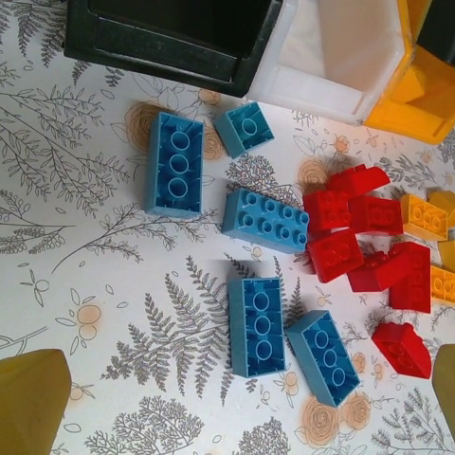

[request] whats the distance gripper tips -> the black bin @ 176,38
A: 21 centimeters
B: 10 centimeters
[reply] A
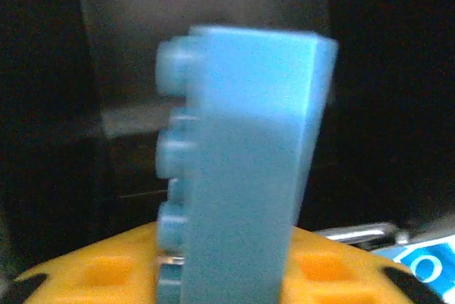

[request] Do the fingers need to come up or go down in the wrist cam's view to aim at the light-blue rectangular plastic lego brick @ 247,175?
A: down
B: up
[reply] B
